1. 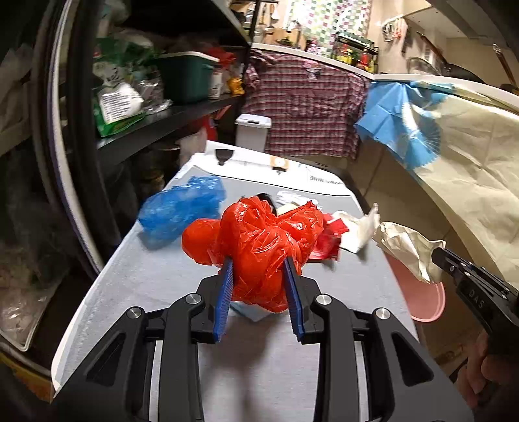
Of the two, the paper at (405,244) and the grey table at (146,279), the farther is the grey table.
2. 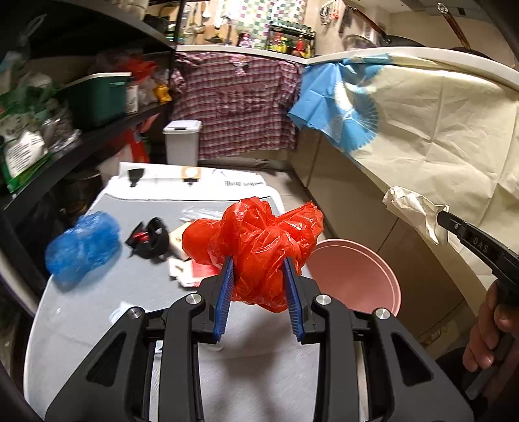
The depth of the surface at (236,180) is 54.2 centimetres.
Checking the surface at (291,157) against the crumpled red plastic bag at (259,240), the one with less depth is the crumpled red plastic bag at (259,240).
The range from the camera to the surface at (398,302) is 32.0 centimetres.
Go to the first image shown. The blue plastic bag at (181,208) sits 28.1 centimetres from the camera.
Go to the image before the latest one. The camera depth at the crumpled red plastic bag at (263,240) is 10.9 centimetres.
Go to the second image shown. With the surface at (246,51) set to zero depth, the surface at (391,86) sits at -53.2 centimetres.
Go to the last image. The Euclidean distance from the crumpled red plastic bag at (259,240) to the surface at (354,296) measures 51.1 centimetres.
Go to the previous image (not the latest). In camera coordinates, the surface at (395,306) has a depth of 23.9 centimetres.
